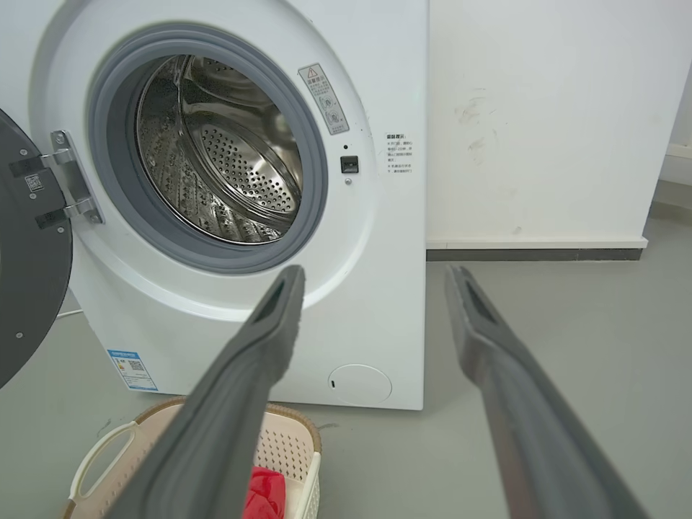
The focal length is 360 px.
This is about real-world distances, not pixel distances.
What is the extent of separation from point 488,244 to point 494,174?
0.220m

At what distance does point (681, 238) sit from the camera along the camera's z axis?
1115 mm

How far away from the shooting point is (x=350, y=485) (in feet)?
1.894

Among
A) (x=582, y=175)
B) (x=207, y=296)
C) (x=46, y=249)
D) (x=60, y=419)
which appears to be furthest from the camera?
(x=582, y=175)

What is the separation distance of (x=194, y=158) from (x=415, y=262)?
2.081 feet

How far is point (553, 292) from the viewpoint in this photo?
95.8 centimetres

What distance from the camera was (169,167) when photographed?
0.797m

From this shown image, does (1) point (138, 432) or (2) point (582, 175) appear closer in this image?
(1) point (138, 432)

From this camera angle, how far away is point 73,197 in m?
0.544

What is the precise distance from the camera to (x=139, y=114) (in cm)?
54.4

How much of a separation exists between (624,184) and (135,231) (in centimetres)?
119.1

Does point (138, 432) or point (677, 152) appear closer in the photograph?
point (138, 432)

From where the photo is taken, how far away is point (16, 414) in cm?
78.2

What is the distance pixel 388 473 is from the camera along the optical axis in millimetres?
588

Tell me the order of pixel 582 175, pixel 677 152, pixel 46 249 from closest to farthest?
pixel 46 249
pixel 582 175
pixel 677 152

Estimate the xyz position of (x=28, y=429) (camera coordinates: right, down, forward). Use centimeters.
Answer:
(-65.9, 35.3, 74.8)

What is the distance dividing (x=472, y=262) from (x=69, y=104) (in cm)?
103.1

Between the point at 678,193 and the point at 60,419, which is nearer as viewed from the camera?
the point at 60,419

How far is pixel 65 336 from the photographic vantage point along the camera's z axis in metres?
1.014

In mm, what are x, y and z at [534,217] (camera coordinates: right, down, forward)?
(562, -127, 1028)

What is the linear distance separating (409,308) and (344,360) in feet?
0.524

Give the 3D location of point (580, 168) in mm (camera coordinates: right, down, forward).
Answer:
(654, -255, 944)

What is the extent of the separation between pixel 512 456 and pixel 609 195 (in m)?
1.179
